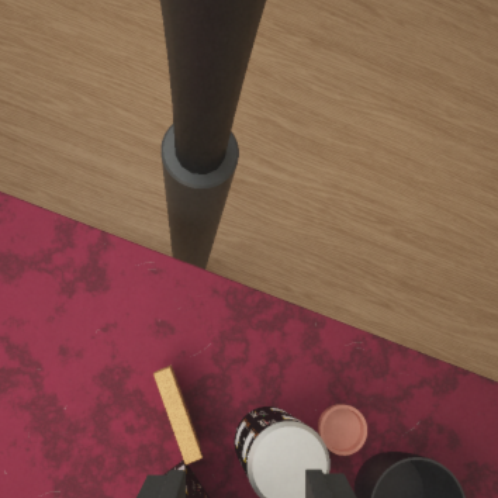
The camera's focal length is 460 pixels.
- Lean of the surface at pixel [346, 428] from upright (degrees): 90
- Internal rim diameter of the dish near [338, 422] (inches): 1.8
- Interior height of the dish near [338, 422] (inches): 0.4
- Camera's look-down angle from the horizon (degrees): 75
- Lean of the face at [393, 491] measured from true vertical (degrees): 90
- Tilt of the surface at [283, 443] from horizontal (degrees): 0
